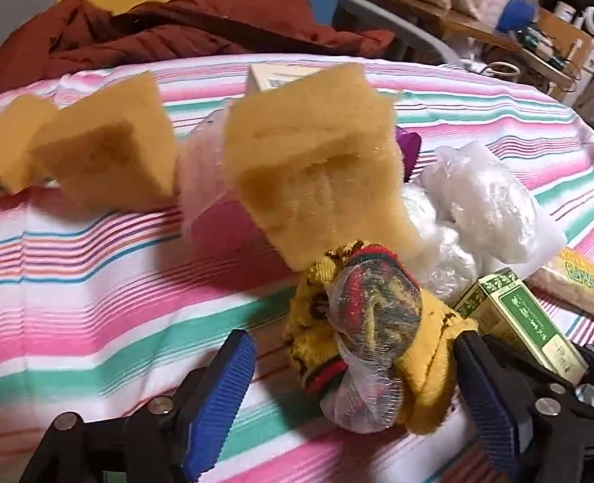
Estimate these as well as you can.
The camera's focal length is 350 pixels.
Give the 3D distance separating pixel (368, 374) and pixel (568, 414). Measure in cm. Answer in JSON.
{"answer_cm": 5.7}
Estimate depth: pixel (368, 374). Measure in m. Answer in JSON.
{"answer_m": 0.096}
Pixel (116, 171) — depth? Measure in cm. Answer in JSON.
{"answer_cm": 14.5}
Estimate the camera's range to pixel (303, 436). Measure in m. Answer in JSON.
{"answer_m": 0.114}
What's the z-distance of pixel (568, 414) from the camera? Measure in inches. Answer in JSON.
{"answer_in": 2.3}
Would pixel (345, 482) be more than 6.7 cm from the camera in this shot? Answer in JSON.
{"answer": true}
